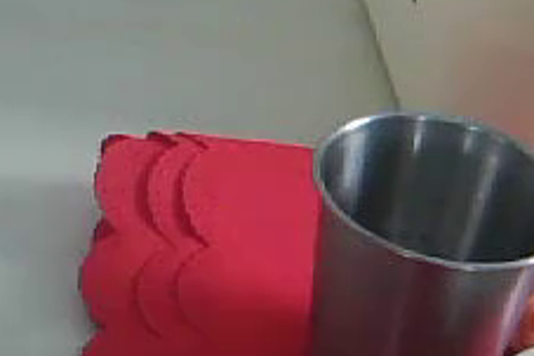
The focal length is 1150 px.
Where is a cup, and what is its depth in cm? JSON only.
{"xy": [443, 218], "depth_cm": 35.8}
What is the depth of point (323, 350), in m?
0.33
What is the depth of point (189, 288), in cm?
38.8
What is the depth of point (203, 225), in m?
0.41
